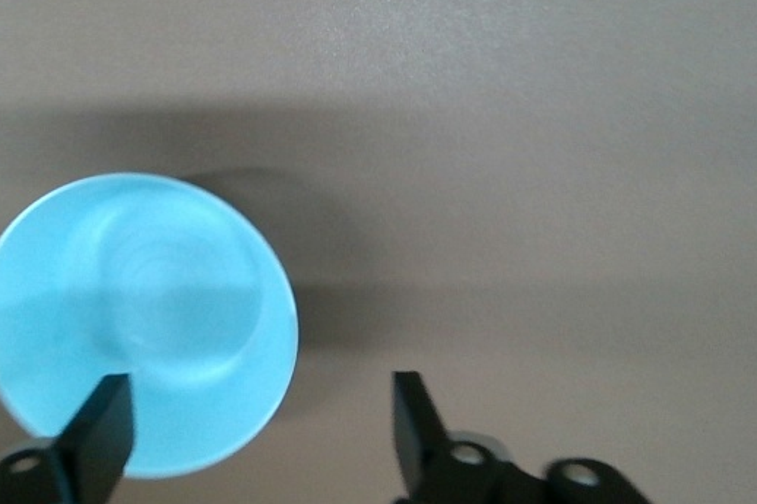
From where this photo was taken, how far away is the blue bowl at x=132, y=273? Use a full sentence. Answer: The z-distance from the camera to the blue bowl at x=132, y=273 is 253 mm.
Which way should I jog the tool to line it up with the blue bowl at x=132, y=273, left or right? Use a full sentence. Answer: Compared with the jaws, the blue bowl at x=132, y=273 is off to the left.
